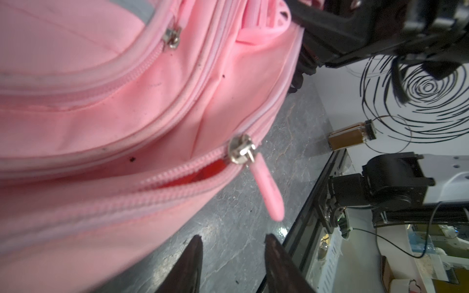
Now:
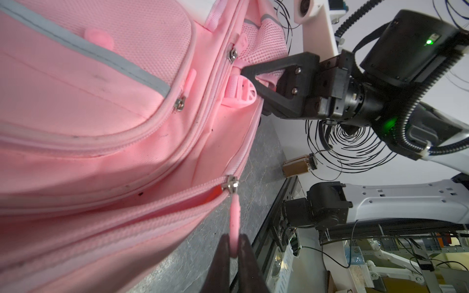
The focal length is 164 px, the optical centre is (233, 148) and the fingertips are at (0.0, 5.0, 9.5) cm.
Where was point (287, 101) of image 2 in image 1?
[344, 23]
